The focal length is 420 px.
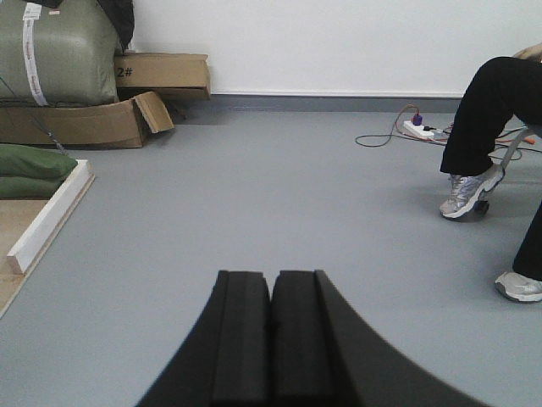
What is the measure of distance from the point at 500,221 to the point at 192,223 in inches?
49.66

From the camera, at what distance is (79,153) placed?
2185 millimetres

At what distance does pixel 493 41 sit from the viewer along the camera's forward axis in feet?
8.177

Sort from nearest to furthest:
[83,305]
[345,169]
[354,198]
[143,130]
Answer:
1. [83,305]
2. [354,198]
3. [345,169]
4. [143,130]

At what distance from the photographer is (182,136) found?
238.6cm

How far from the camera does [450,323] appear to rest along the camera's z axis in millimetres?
1277

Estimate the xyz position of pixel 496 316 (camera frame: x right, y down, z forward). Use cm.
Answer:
(70.0, 39.3, 130.4)

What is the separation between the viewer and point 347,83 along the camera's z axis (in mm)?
2647

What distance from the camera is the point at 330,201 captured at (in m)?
1.844

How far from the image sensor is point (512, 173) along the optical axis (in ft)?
6.869

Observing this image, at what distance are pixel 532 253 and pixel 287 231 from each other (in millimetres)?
817

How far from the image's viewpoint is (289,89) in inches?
105.16

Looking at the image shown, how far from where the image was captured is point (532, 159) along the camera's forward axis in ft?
7.299

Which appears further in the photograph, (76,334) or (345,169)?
(345,169)

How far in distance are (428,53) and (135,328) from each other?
2.238 metres

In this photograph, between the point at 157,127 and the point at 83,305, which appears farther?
the point at 157,127

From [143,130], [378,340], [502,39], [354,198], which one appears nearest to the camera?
[378,340]

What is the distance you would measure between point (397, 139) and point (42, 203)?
1827mm

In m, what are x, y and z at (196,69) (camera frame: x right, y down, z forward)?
(-0.404, -0.661, 2.327)

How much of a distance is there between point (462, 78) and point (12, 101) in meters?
2.525

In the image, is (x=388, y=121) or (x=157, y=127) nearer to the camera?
(x=157, y=127)

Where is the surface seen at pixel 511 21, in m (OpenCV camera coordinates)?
(1.389, -0.968, 2.430)

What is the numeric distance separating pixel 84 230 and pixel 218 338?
1690 mm
